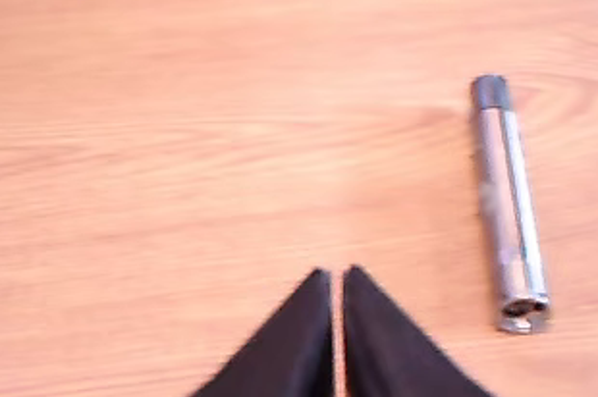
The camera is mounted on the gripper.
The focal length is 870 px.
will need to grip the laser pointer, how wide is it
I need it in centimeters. 1.7cm
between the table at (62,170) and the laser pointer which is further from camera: the table
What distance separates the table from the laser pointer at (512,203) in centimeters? 17.1cm
